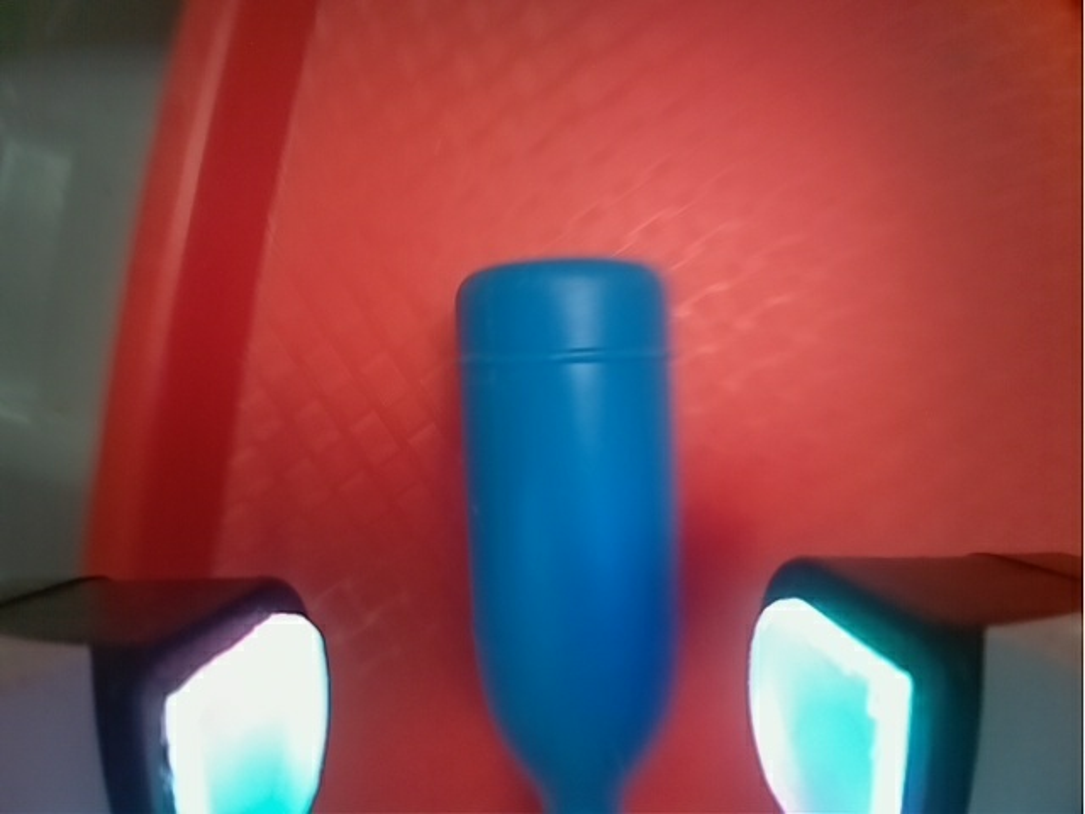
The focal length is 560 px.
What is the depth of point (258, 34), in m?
0.10
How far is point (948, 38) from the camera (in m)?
0.11
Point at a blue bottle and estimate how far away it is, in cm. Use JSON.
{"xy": [568, 511], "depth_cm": 8.7}
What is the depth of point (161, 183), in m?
0.10
